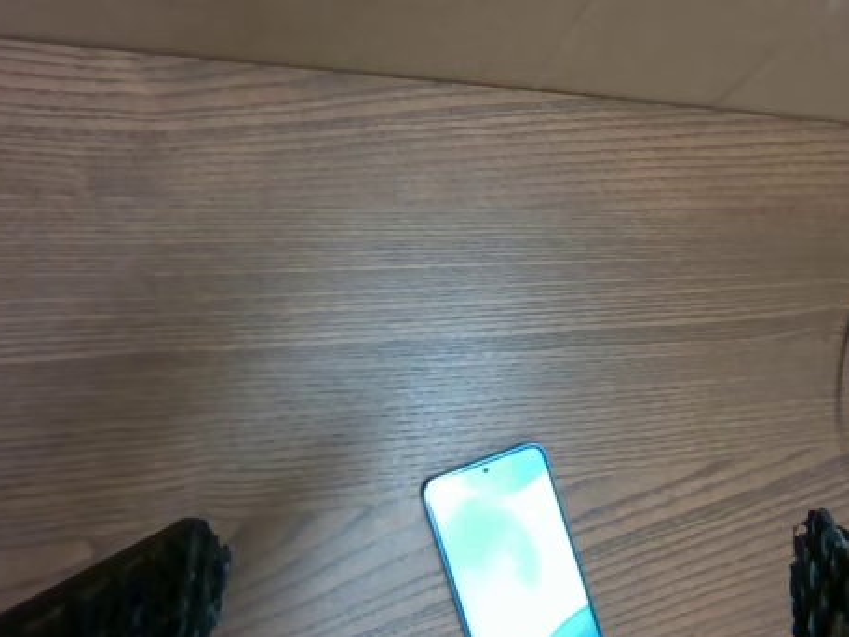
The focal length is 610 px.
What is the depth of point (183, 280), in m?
0.319
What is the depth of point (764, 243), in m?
0.451
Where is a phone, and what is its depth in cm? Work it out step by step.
Position in the image: (494, 505)
Edge pixels: (452, 592), (575, 554)
Apparent size = √((575 - 452)² + (592 - 554)²) = 129 px
Actual size ≈ 7.4 cm
Depth = focal length · actual size / apparent size = 610 · 7.4 / 129 = 35.0 cm
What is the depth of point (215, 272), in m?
0.325
